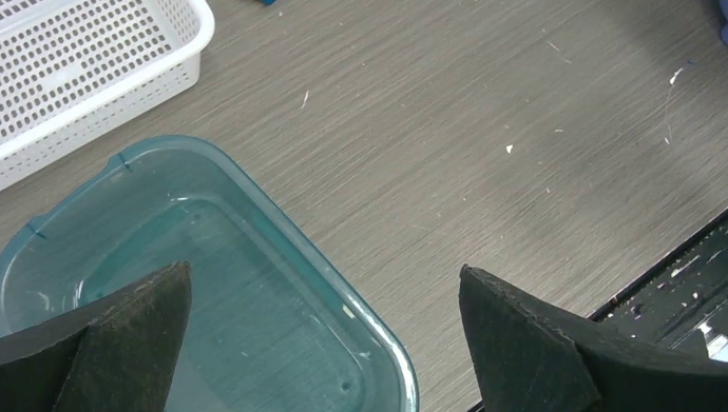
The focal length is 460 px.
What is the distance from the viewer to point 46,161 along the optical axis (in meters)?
0.47

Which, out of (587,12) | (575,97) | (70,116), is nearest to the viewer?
(70,116)

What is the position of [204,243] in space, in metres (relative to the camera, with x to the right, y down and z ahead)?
(-0.170, 0.041, 0.473)

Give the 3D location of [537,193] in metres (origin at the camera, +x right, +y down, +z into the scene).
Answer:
(0.191, -0.014, 0.520)

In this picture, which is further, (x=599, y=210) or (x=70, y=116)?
(x=599, y=210)

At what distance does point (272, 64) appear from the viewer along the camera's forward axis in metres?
0.54

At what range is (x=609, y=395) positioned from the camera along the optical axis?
0.07 metres

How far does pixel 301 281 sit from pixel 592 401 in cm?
41.1

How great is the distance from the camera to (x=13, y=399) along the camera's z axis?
62 millimetres

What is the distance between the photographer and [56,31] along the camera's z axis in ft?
1.74

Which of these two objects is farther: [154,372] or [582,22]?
[582,22]

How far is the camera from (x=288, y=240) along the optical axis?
401 mm

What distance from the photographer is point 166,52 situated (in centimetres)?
52.7

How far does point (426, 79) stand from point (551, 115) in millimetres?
151

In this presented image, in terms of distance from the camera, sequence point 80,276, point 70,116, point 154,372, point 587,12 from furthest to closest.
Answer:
point 587,12
point 80,276
point 70,116
point 154,372

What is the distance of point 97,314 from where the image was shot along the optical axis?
0.299 feet

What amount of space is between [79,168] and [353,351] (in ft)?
1.19

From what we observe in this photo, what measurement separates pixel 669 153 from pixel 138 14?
2.136 ft

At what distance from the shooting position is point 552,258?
0.50 meters

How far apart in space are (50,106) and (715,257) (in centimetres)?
75.9

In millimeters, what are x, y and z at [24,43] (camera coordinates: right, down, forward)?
(-408, -196, 519)

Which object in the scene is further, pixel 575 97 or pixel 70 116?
pixel 575 97

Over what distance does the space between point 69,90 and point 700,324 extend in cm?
73.5
